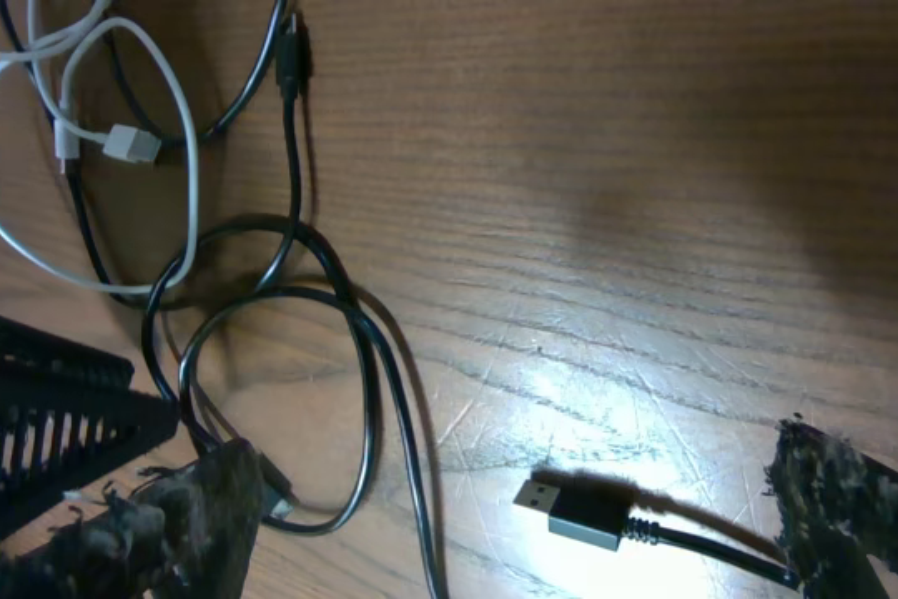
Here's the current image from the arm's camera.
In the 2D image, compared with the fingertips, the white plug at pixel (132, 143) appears higher.
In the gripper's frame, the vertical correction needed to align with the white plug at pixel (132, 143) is 3.8 centimeters up.
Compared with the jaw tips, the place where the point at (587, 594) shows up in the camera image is lower.
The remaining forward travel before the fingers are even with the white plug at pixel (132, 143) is 14.9 centimeters.
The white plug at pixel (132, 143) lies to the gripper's left.
